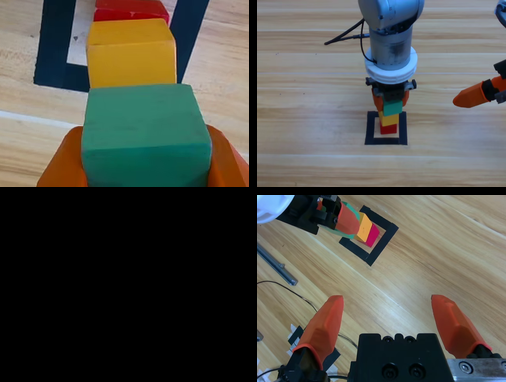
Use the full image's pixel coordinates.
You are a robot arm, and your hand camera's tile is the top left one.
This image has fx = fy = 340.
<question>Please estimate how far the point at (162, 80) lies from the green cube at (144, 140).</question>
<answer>roughly 5.0 cm</answer>
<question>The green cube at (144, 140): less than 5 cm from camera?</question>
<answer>no</answer>
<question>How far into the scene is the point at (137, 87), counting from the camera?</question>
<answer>Its depth is about 13.1 cm.</answer>
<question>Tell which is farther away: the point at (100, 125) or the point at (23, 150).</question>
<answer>The point at (23, 150) is deeper.</answer>
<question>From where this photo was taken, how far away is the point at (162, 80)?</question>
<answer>It's about 15.2 cm away.</answer>
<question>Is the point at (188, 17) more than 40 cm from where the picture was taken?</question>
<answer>no</answer>
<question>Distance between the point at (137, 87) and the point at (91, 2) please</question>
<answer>Around 10.4 cm, point to point.</answer>
